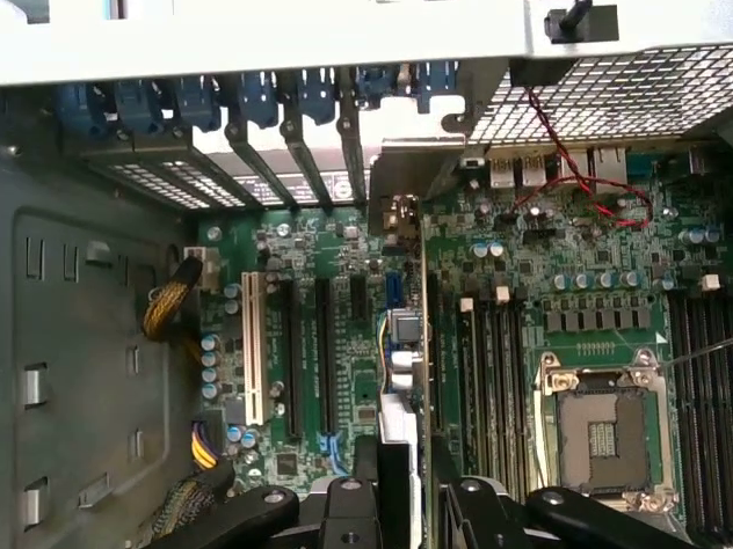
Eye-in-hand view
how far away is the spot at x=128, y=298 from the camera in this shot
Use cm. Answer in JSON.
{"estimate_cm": 20.9}

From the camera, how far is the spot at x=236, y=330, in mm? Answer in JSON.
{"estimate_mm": 267}

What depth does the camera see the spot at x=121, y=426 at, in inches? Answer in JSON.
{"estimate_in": 7.8}

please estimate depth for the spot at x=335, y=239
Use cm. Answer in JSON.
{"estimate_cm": 27.2}

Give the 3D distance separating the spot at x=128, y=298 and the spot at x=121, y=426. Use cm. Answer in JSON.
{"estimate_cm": 5.7}

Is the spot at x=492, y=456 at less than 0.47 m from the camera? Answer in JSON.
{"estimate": true}

